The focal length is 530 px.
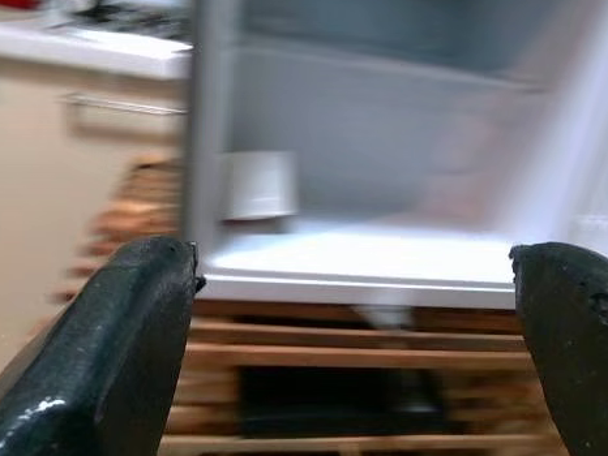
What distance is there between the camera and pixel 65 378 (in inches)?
2.36

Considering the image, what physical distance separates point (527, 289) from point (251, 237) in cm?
46.0

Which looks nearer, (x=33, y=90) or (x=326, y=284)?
(x=326, y=284)

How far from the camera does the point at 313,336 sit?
1.585 feet

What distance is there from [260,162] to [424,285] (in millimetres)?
209

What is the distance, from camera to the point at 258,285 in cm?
49.3

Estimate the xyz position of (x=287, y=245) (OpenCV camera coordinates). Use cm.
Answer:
(-1.6, 1.8, 54.3)

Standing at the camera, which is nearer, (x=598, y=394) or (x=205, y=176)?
(x=598, y=394)

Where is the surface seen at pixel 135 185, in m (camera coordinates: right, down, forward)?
(-0.247, -0.063, 0.778)

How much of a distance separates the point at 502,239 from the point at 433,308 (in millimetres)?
141

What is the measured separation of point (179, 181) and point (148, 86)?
453 millimetres

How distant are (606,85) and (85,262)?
542 mm

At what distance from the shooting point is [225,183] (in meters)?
0.532

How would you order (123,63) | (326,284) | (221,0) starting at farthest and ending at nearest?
(123,63)
(326,284)
(221,0)

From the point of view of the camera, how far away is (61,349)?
0.208ft

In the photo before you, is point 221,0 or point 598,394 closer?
point 598,394

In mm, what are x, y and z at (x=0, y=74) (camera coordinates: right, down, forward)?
(-468, -237, 813)

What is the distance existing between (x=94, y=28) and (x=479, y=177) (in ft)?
2.222

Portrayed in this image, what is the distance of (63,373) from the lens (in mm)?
60

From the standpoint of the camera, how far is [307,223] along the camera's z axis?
1.964 ft

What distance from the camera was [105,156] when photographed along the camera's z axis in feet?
2.842

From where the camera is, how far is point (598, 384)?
0.074 m

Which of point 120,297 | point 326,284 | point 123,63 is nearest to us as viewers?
point 120,297
